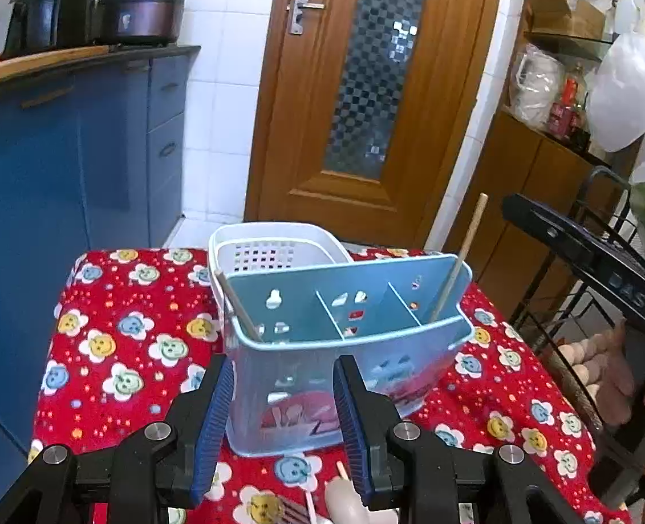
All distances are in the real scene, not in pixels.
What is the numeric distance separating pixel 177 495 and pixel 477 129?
5.238 ft

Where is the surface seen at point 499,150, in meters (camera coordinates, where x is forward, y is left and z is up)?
(1.157, -0.671, 0.417)

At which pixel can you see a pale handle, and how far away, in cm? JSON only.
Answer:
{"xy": [347, 507], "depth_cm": 22.0}

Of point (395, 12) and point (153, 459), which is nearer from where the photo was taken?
point (153, 459)

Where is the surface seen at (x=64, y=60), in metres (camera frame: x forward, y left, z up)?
(0.420, 0.442, 0.367)

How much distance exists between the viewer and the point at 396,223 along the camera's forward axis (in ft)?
5.27

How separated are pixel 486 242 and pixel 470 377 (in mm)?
957

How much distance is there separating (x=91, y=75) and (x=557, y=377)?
1.05 m

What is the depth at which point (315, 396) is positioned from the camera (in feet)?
0.68

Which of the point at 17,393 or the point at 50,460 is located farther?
the point at 17,393

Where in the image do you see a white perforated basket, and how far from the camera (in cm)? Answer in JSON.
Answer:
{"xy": [270, 247], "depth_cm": 38.1}

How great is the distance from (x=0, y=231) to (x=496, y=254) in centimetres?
133.5

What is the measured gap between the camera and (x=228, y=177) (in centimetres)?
147.6

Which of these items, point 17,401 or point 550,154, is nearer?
point 17,401

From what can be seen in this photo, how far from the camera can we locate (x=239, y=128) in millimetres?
1352

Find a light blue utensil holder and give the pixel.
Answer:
[339,333]

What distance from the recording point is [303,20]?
42.85 inches

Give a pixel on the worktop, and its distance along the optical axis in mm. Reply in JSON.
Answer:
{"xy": [105, 373], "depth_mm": 267}

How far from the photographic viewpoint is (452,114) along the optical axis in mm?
1321

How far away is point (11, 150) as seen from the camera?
37.3 cm

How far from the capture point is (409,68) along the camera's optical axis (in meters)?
1.22
